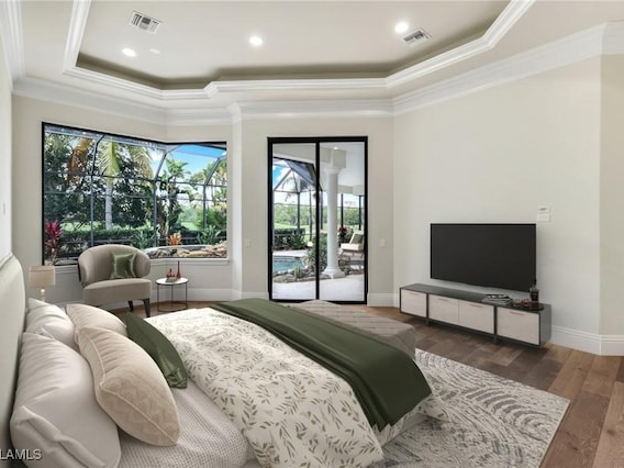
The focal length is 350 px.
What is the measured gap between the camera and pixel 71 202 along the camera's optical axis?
492cm

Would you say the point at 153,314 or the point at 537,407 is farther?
the point at 153,314

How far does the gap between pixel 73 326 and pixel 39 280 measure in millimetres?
2089

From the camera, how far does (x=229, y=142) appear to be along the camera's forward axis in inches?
222

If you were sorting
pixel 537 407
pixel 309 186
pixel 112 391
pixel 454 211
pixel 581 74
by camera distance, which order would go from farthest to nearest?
pixel 309 186 > pixel 454 211 > pixel 581 74 > pixel 537 407 > pixel 112 391

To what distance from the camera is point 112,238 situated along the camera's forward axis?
5.31m

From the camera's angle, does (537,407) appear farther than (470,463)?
Yes

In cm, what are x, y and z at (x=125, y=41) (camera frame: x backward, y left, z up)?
(-390, 208, 216)

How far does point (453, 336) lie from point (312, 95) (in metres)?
3.64

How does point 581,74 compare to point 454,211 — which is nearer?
point 581,74

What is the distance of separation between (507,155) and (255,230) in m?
3.53

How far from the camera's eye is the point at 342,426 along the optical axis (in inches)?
61.2

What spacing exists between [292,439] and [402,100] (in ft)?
15.6

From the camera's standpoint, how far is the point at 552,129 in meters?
3.62

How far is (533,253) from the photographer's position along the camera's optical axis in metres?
3.65

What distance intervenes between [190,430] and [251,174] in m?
4.38

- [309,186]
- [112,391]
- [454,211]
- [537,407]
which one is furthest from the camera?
[309,186]

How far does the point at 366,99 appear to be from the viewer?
5.11 m

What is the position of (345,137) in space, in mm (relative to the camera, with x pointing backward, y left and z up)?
(-5273, -515, 1469)

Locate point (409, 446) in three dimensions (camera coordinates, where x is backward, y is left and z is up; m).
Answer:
(-2.00, -0.57, -1.23)

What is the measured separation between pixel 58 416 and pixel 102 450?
0.56ft

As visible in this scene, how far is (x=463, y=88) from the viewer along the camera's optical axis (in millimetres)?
4363

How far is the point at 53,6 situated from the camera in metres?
2.90
